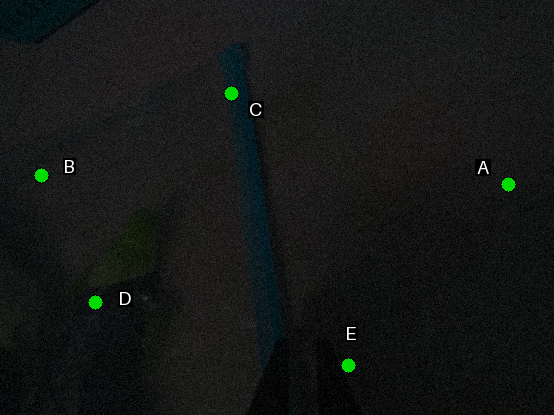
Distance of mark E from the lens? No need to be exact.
0.09 m
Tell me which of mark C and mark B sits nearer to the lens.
Mark C
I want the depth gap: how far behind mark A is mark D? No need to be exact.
0.05 m
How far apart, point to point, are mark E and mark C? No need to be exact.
0.13 m
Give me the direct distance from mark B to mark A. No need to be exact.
0.28 m
